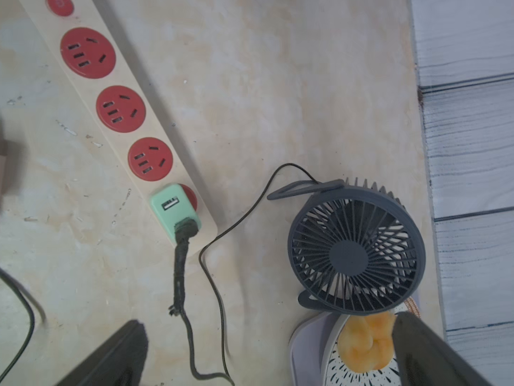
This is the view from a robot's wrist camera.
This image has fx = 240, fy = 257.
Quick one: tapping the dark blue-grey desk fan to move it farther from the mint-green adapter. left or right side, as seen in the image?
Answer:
left
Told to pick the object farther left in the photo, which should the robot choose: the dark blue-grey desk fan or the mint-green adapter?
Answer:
the mint-green adapter
